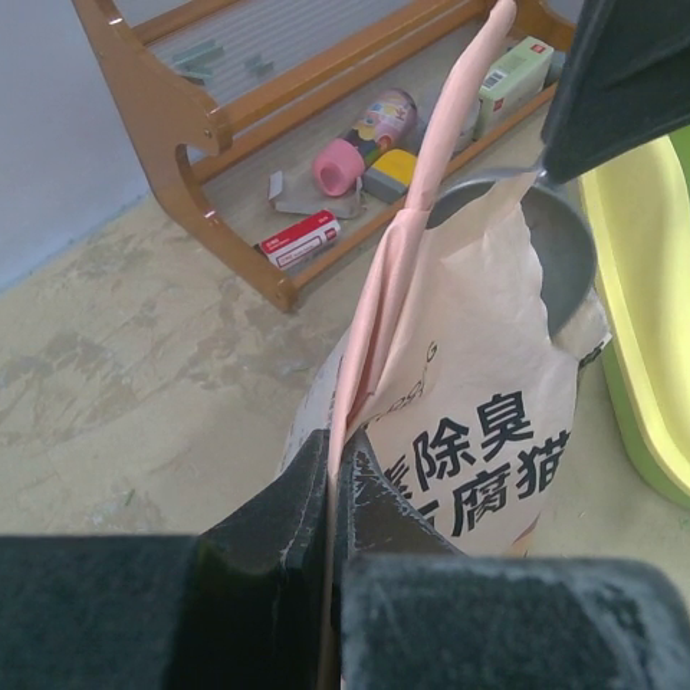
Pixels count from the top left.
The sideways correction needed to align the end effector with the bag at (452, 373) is 0.035 meters right.
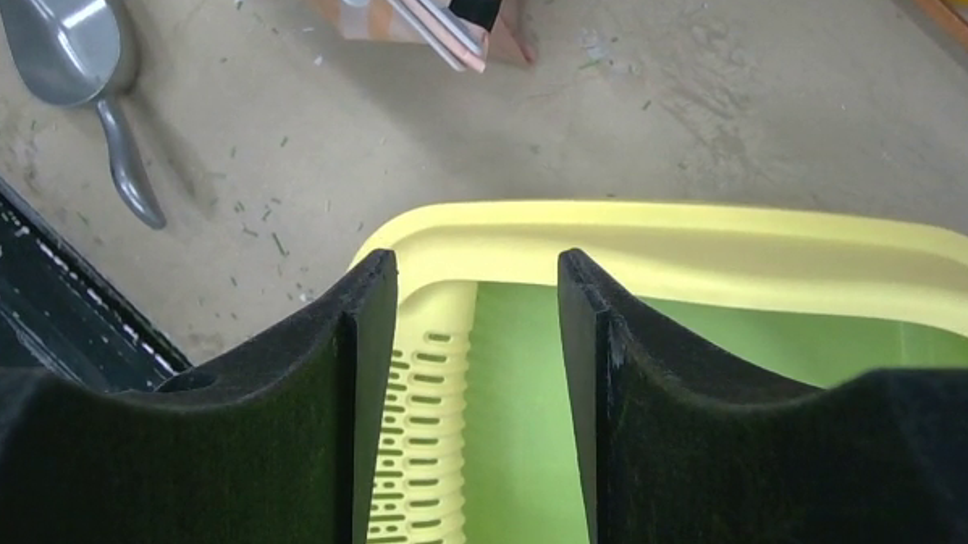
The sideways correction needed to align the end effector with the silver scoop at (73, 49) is 0.289 meters left.
